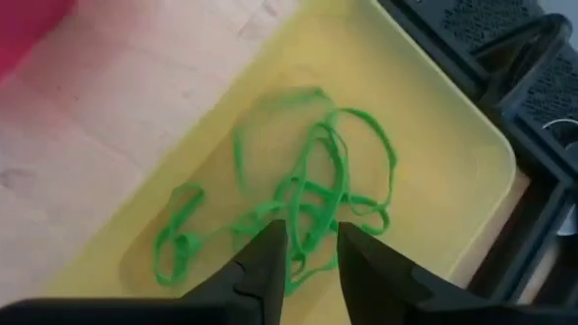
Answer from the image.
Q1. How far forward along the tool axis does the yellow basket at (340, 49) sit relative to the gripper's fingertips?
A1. 123mm along the approach axis.

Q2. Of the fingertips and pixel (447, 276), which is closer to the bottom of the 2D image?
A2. Pixel (447, 276) is nearer the bottom of the 2D image than the fingertips.

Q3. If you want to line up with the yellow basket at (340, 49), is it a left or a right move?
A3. Right!

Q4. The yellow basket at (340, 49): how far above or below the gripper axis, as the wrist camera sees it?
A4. The yellow basket at (340, 49) is 61mm up.

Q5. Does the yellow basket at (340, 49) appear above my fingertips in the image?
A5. Yes.

